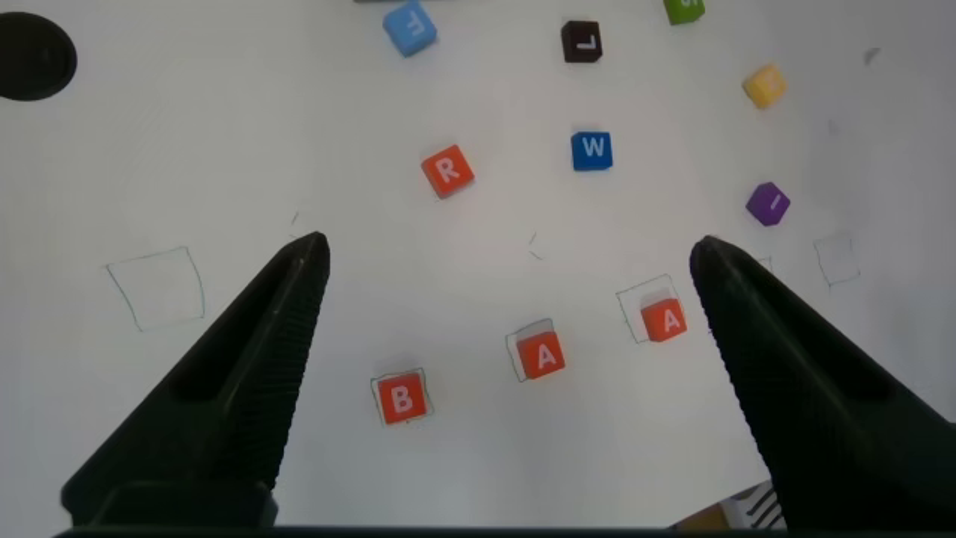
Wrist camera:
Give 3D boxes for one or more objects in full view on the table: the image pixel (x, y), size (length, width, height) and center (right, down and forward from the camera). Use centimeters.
- blue letter cube: [590, 150]; [3.2, 3.1, 1.7]; [9.4, -9.8, 41.0] cm
- black letter cube: [581, 42]; [3.1, 3.0, 1.8]; [8.6, -19.2, 41.4] cm
- red letter cube: [663, 320]; [3.2, 3.2, 1.5]; [15.8, 4.4, 41.9] cm
- purple letter cube: [767, 202]; [3.6, 3.2, 1.7]; [27.4, -6.1, 46.1] cm

